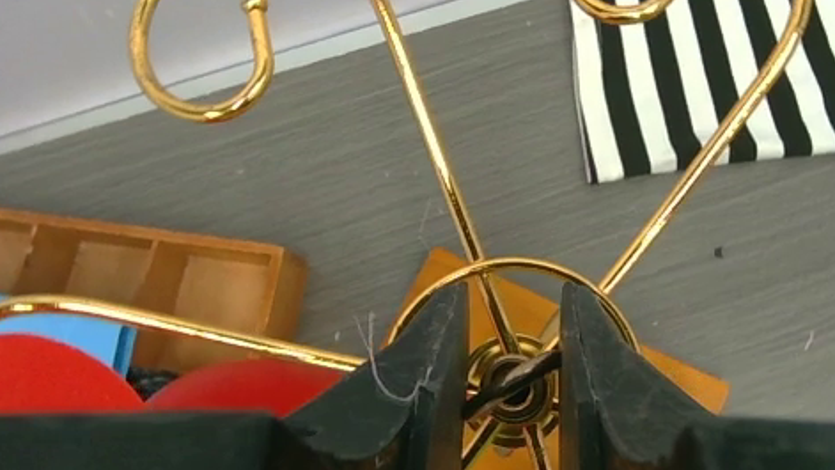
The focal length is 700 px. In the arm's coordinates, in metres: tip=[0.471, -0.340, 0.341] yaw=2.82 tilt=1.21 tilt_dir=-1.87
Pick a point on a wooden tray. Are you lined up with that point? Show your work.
Wooden tray: pixel (234, 284)
Going straight down, the gripper lands at: (531, 404)
Offset right in the image ≈ -0.206 m
Offset up in the image ≈ 0.079 m
Image right, in the arm's axes = (cos(yaw), sin(yaw)) = (cos(2.82), sin(2.82)) = (-0.949, 0.316)
Image up, in the arm's axes = (-sin(yaw), cos(yaw)) = (-0.316, -0.949)
Move = offset right * image right + offset up * image up = -0.206 * (-0.949, 0.316) + 0.079 * (-0.316, -0.949) = (0.171, -0.140) m
Target = tip + move = (0.471, -0.340) + (0.171, -0.140) = (0.642, -0.480) m
Distance to move = sqrt(0.171^2 + (-0.140)^2) = 0.221 m
Lined up (within 0.02 m)? 0.221 >= 0.02, so no
